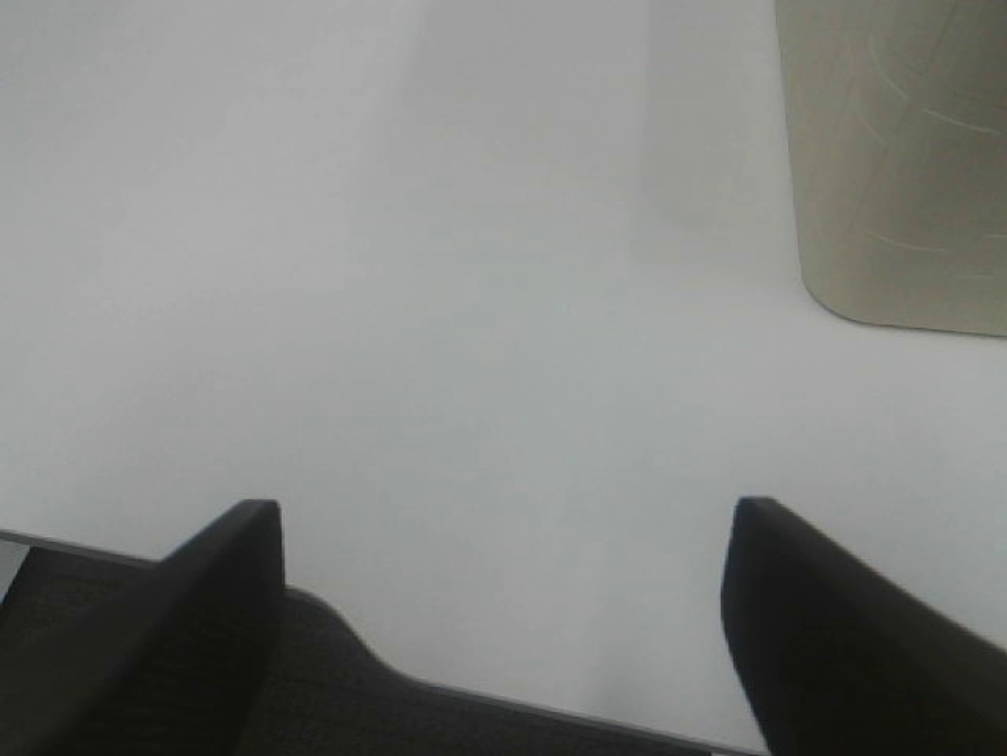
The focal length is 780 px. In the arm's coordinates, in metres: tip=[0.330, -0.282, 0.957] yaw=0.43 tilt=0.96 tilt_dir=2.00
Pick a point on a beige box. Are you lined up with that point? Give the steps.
Beige box: pixel (897, 158)
Where the gripper would land, going straight down: (487, 754)
Offset right in the image ≈ 0.157 m
Offset up in the image ≈ 0.190 m
Image right, in the arm's axes = (cos(yaw), sin(yaw)) = (cos(0.43), sin(0.43)) = (0.909, 0.417)
Image up, in the arm's axes = (-sin(yaw), cos(yaw)) = (-0.417, 0.909)
Move = offset right * image right + offset up * image up = 0.157 * (0.909, 0.417) + 0.190 * (-0.417, 0.909) = (0.063, 0.238) m
Goal = tip + move = (0.330, -0.282) + (0.063, 0.238) = (0.393, -0.044) m
Distance to move = sqrt(0.063^2 + 0.238^2) = 0.246 m
Lined up (within 0.02 m)? 0.246 >= 0.02, so no
